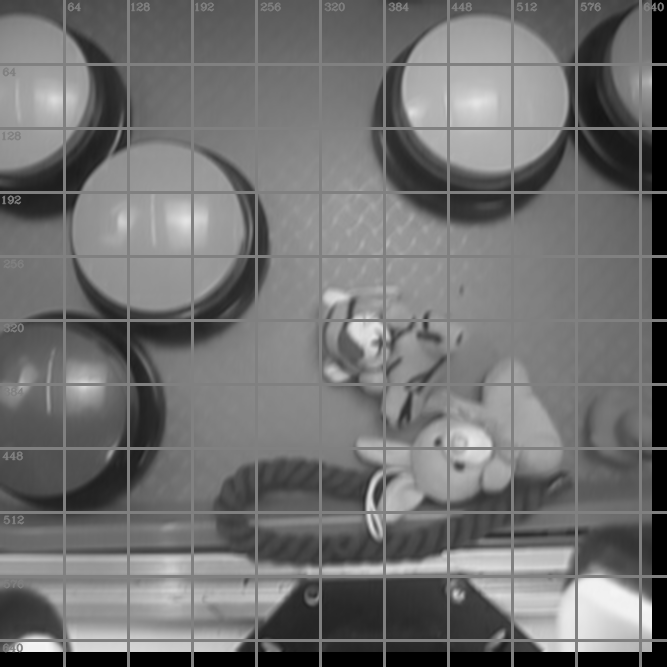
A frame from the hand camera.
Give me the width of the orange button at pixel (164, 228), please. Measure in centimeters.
around 8.0 cm
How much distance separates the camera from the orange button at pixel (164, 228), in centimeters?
around 25.7 cm
